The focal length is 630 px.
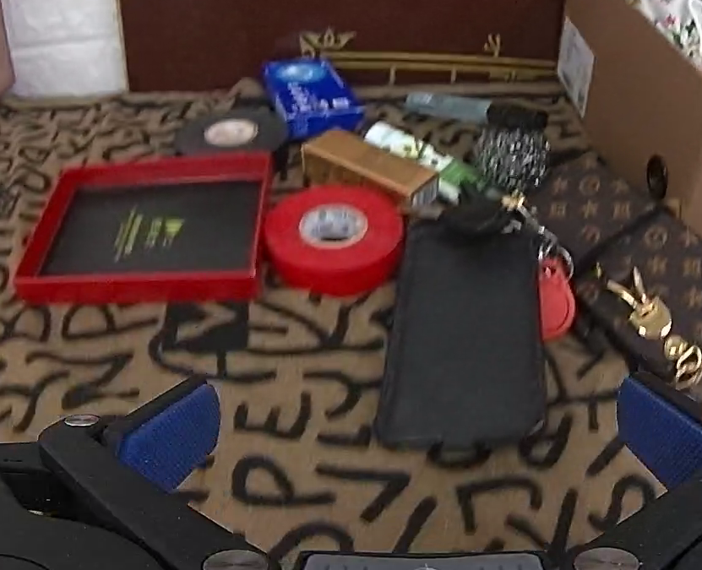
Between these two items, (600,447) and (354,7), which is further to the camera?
(354,7)

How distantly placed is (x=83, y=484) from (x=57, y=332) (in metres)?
0.245

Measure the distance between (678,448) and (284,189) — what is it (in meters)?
0.316

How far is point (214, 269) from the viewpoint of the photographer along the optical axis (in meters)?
0.322

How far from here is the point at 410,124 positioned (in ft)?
1.467

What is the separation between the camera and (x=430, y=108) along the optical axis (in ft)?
1.413

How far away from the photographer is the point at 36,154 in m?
0.417

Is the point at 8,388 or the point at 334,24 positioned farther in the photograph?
the point at 334,24

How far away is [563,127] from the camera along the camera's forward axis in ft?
1.463

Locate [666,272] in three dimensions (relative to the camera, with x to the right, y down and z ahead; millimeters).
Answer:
(155, -4, 285)

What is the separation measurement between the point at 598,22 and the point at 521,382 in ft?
0.942

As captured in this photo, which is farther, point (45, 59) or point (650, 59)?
point (45, 59)

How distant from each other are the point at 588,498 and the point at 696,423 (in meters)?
0.145

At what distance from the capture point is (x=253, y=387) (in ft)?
0.895

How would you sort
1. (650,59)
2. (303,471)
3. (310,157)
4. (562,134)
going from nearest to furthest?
(303,471)
(650,59)
(310,157)
(562,134)

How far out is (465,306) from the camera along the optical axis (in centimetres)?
29.1

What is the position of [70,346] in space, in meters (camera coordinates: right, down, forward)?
(-0.139, 0.032, 0.290)

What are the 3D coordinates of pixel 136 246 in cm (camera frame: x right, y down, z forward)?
(-12.0, -2.0, 33.9)

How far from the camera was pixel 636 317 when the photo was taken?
0.275 meters

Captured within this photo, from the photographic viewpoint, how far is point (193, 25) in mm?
490

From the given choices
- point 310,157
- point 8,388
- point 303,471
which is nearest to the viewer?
point 303,471

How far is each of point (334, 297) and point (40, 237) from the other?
17.6 centimetres
